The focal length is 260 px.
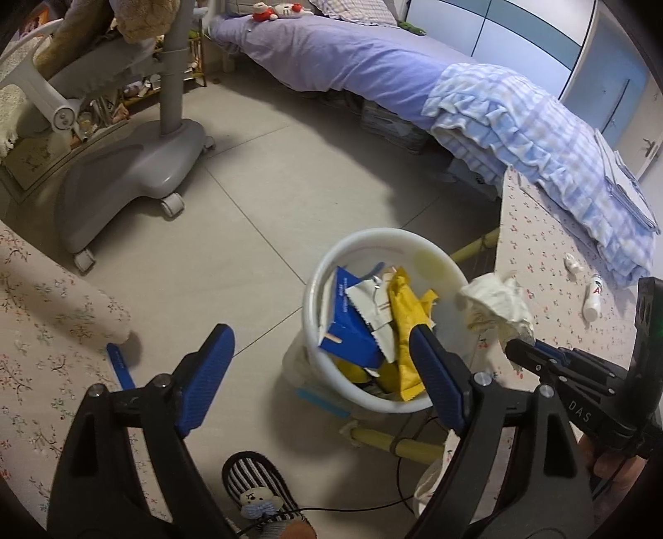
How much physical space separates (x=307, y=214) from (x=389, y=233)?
1.387 feet

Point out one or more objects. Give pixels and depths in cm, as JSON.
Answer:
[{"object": "yellow packet", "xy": [404, 315], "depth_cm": 20.5}, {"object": "white wrapper", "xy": [367, 301], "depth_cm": 21.2}, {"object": "blue box", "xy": [348, 315], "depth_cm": 20.4}, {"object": "blue strip", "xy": [120, 365], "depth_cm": 37.6}, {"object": "white round bin", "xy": [439, 265], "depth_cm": 26.8}, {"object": "purple bed", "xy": [332, 54], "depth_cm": 63.4}]

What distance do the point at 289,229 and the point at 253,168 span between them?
262 mm

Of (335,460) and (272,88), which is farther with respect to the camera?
(272,88)

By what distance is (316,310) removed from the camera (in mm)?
212

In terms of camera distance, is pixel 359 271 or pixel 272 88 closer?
pixel 359 271

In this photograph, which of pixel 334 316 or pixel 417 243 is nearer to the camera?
pixel 334 316

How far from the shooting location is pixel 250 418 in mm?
402

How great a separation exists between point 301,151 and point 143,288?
2.084 ft

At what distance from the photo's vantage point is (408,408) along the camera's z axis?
0.180 meters

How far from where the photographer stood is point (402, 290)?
219 millimetres

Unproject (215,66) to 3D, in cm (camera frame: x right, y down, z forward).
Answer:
(-66.1, -121.1, 113.9)

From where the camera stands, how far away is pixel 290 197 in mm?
685

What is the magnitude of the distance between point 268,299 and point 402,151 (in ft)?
2.456

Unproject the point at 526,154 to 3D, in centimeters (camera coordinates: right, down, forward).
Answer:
(41.8, -21.8, 36.2)

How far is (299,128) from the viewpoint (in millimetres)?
879

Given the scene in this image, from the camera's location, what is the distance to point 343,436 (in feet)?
1.319

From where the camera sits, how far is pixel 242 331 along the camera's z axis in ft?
1.604
